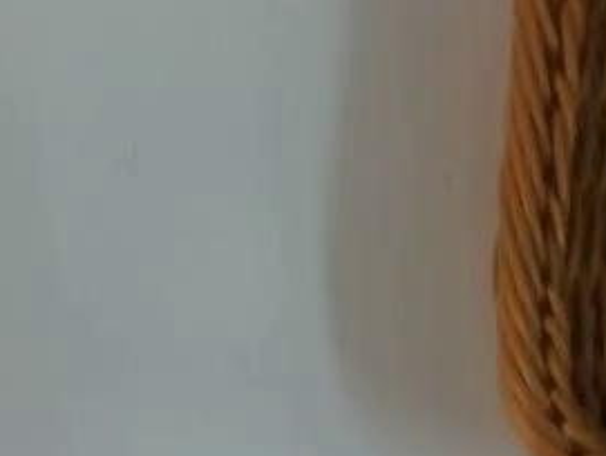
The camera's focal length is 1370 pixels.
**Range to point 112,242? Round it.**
Around 0.33 meters

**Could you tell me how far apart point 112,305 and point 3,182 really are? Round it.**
Around 0.04 meters

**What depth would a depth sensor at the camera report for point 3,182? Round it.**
Around 0.33 meters

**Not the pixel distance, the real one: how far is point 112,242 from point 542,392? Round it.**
Around 0.11 meters

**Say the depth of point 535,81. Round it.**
Around 0.30 meters

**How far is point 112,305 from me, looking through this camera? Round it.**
Around 0.33 meters

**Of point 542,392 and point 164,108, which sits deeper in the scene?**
Point 164,108

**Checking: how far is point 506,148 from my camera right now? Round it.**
Around 0.30 meters

